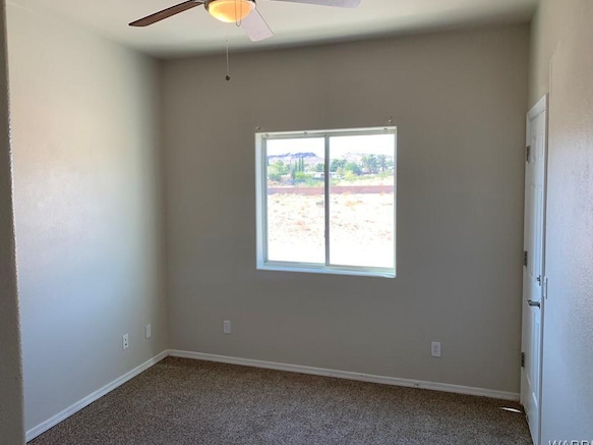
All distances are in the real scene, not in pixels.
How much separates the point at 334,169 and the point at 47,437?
2807 mm

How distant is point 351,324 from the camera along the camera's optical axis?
12.1 feet

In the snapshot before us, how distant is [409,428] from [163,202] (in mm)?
2763

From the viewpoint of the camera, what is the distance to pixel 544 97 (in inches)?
95.9

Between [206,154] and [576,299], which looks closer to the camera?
[576,299]

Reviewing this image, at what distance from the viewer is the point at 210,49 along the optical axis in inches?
146

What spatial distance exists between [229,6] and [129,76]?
6.65 ft

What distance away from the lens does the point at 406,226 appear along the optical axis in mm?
3493

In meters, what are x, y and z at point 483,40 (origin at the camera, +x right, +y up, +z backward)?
(1.35, 1.32, -3.23)

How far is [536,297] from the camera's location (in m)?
2.76

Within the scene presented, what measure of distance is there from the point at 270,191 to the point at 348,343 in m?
1.47

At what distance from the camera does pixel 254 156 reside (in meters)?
3.85

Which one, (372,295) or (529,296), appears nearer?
(529,296)

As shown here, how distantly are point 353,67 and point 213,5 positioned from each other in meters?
1.77

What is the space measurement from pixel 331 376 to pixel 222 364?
1001 mm

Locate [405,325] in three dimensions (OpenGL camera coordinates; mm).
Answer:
(861, -813, -3560)

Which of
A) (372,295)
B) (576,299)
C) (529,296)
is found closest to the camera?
(576,299)

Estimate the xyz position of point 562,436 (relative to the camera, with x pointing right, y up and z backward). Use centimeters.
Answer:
(112, -89, -190)

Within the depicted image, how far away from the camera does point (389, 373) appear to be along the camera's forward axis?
3.62 m

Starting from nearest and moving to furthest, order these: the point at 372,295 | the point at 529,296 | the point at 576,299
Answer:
the point at 576,299 → the point at 529,296 → the point at 372,295

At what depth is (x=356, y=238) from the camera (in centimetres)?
377

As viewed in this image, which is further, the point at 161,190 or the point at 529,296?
the point at 161,190

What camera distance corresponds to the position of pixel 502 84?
10.5ft
